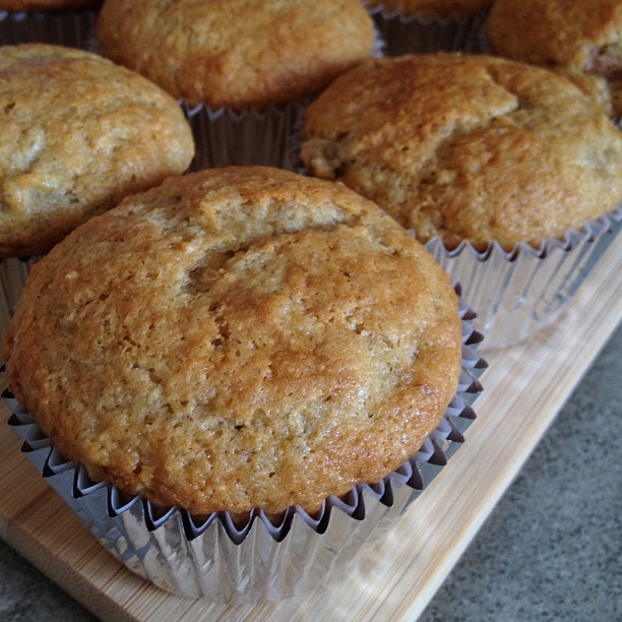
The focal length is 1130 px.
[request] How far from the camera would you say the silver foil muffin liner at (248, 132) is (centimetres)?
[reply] approx. 27.6 cm
